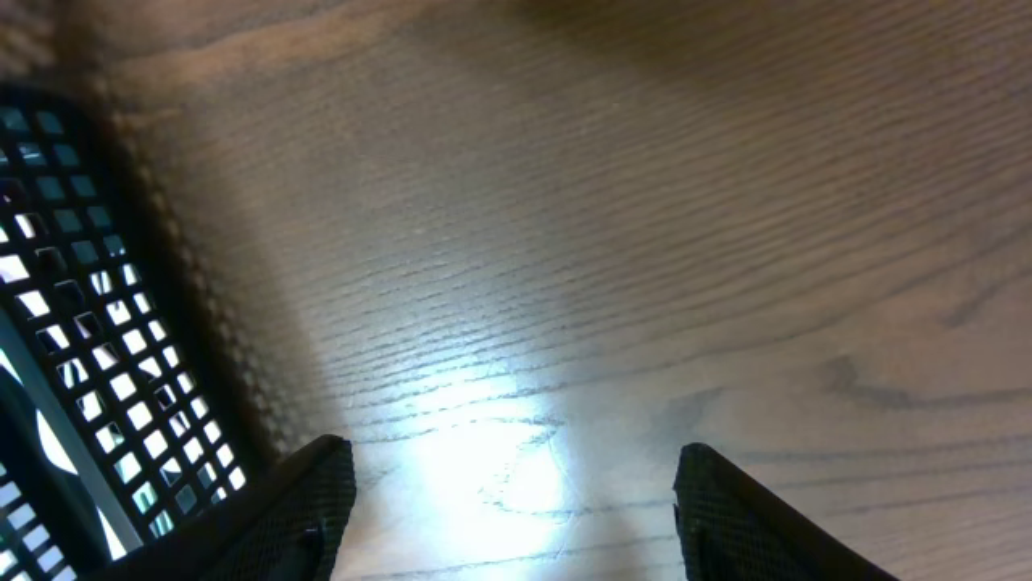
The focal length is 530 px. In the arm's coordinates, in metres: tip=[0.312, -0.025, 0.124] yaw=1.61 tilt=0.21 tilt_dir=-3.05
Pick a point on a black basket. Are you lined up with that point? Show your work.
Black basket: pixel (105, 346)
Spot straight below the gripper: (516, 298)
Offset right in the image ≈ -0.145 m
Offset up in the image ≈ -0.006 m
Image right, in the arm's axes = (cos(yaw), sin(yaw)) = (cos(1.61), sin(1.61)) = (-0.039, 0.999)
Image up, in the arm's axes = (-sin(yaw), cos(yaw)) = (-0.999, -0.039)
Move = offset right × image right + offset up × image up = -0.145 × (-0.039, 0.999) + (-0.006) × (-0.999, -0.039) = (0.012, -0.145) m
Goal = tip + move = (0.312, -0.025) + (0.012, -0.145) = (0.324, -0.170) m
Length of the move = √(0.012² + (-0.145)²) = 0.145 m
Lined up (within 0.02 m)? 0.145 ≥ 0.02, so no
